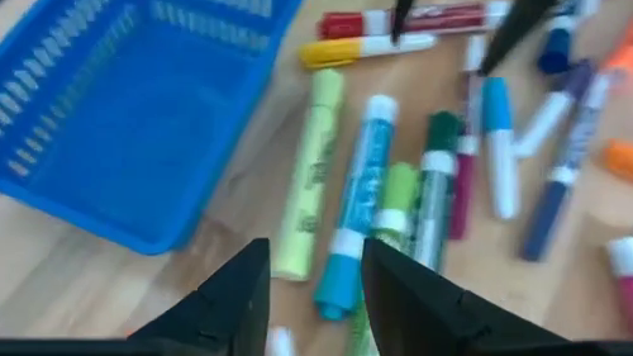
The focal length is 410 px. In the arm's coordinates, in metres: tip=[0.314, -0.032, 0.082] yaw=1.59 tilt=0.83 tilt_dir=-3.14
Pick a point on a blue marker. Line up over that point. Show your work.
Blue marker: pixel (338, 290)
Going straight down, the gripper lands at: (300, 320)
Error right in the image ≈ 0.016 m
Error up in the image ≈ 0.011 m
Image right, in the arm's axes = (cos(yaw), sin(yaw)) = (cos(1.59), sin(1.59)) = (-0.019, 1.000)
Image up, in the arm's axes = (-sin(yaw), cos(yaw)) = (-1.000, -0.019)
Move = error right × image right + error up × image up = 0.016 × (-0.019, 1.000) + 0.011 × (-1.000, -0.019) = (-0.011, 0.016) m
New position = tip + move = (0.314, -0.032) + (-0.011, 0.016) = (0.303, -0.016) m
Distance to move = √((-0.011)² + 0.016²) = 0.019 m
Lined up already (within 0.02 m)? 0.019 < 0.02, so yes
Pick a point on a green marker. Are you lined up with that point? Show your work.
Green marker: pixel (301, 210)
Going straight down, the gripper lands at: (300, 320)
Error right in the image ≈ 0.001 m
Error up in the image ≈ 0.048 m
Image right, in the arm's axes = (cos(yaw), sin(yaw)) = (cos(1.59), sin(1.59)) = (-0.019, 1.000)
Image up, in the arm's axes = (-sin(yaw), cos(yaw)) = (-1.000, -0.019)
Move = error right × image right + error up × image up = 0.001 × (-0.019, 1.000) + 0.048 × (-1.000, -0.019) = (-0.048, 0.000) m
New position = tip + move = (0.314, -0.032) + (-0.048, 0.000) = (0.266, -0.032) m
Distance to move = √((-0.048)² + 0.000²) = 0.048 m
Lined up (within 0.02 m)? 0.048 ≥ 0.02, so no
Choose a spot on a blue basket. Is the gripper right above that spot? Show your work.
Blue basket: pixel (91, 122)
Going straight down, the gripper lands at: (300, 320)
Error right in the image ≈ -0.115 m
Error up in the image ≈ 0.105 m
Image right, in the arm's axes = (cos(yaw), sin(yaw)) = (cos(1.59), sin(1.59)) = (-0.019, 1.000)
Image up, in the arm's axes = (-sin(yaw), cos(yaw)) = (-1.000, -0.019)
Move = error right × image right + error up × image up = -0.115 × (-0.019, 1.000) + 0.105 × (-1.000, -0.019) = (-0.103, -0.117) m
New position = tip + move = (0.314, -0.032) + (-0.103, -0.117) = (0.211, -0.149) m
Distance to move = √((-0.103)² + (-0.117)²) = 0.156 m
Lined up (within 0.02 m)? 0.156 ≥ 0.02, so no
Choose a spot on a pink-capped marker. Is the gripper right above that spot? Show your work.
Pink-capped marker: pixel (469, 89)
Going straight down, the gripper lands at: (300, 320)
Error right in the image ≈ 0.106 m
Error up in the image ≈ 0.134 m
Image right, in the arm's axes = (cos(yaw), sin(yaw)) = (cos(1.59), sin(1.59)) = (-0.019, 1.000)
Image up, in the arm's axes = (-sin(yaw), cos(yaw)) = (-1.000, -0.019)
Move = error right × image right + error up × image up = 0.106 × (-0.019, 1.000) + 0.134 × (-1.000, -0.019) = (-0.136, 0.103) m
New position = tip + move = (0.314, -0.032) + (-0.136, 0.103) = (0.178, 0.071) m
Distance to move = √((-0.136)² + 0.103²) = 0.171 m
Lined up (within 0.02 m)? 0.171 ≥ 0.02, so no
